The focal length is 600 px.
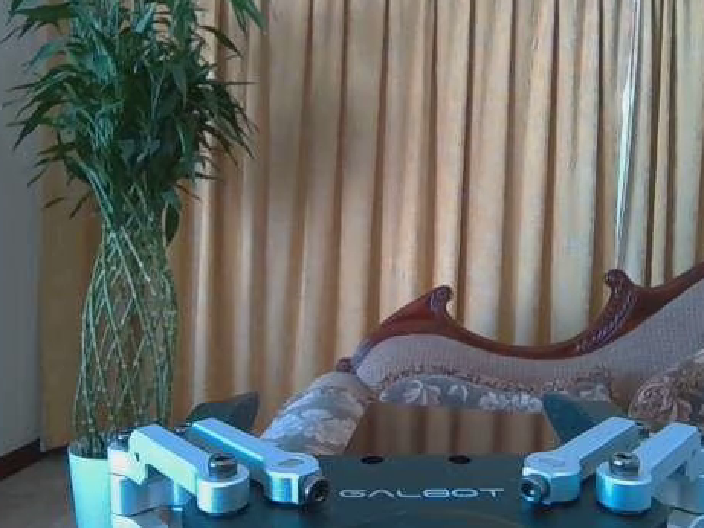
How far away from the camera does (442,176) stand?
8.232ft

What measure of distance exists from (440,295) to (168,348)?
3.032 ft

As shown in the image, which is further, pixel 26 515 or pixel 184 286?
pixel 184 286

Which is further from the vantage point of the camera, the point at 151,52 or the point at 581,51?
the point at 581,51

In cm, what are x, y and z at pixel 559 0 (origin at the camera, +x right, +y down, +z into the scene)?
(85.1, -108.0, 242.2)

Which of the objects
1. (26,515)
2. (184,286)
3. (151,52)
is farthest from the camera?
(184,286)

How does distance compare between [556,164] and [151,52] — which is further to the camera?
[556,164]

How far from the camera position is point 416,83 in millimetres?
2516

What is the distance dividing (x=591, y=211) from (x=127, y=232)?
5.740ft

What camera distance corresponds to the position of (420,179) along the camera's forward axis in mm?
2523

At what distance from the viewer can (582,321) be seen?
7.887 feet

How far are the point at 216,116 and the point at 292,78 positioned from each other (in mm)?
516

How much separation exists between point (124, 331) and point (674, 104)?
225.6cm

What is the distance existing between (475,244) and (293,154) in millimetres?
864

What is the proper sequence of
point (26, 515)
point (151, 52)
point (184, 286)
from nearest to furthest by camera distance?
point (151, 52) → point (26, 515) → point (184, 286)

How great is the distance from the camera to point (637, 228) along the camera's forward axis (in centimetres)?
239.0

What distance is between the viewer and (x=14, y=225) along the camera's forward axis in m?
2.57

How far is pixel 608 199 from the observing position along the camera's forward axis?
240.2 centimetres

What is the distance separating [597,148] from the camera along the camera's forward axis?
2.40 m

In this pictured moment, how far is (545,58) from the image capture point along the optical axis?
7.986ft

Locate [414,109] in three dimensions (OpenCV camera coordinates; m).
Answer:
(0.264, -0.652, 2.520)

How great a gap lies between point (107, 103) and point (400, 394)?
1228 millimetres

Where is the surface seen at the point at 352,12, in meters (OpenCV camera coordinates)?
(0.001, -1.066, 2.545)
